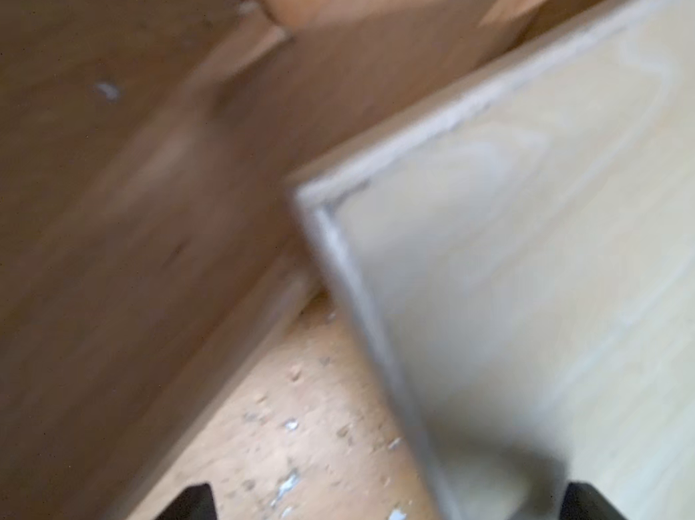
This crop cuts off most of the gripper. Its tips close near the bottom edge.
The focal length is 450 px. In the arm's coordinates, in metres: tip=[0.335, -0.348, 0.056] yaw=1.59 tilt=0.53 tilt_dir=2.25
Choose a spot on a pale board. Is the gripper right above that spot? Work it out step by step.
Pale board: at (663, 254)
Where the gripper would land: (317, 414)
Offset right in the image ≈ 0.062 m
Offset up in the image ≈ 0.050 m
Image right, in the arm's axes = (cos(yaw), sin(yaw)) = (cos(1.59), sin(1.59)) = (-0.019, 1.000)
Image up, in the arm's axes = (-sin(yaw), cos(yaw)) = (-1.000, -0.019)
Move = offset right * image right + offset up * image up = 0.062 * (-0.019, 1.000) + 0.050 * (-1.000, -0.019) = (-0.051, 0.061) m
New position = tip + move = (0.335, -0.348) + (-0.051, 0.061) = (0.284, -0.287) m
Distance to move = sqrt((-0.051)^2 + 0.061^2) = 0.080 m
Lined up (within 0.02 m)? 0.080 >= 0.02, so no
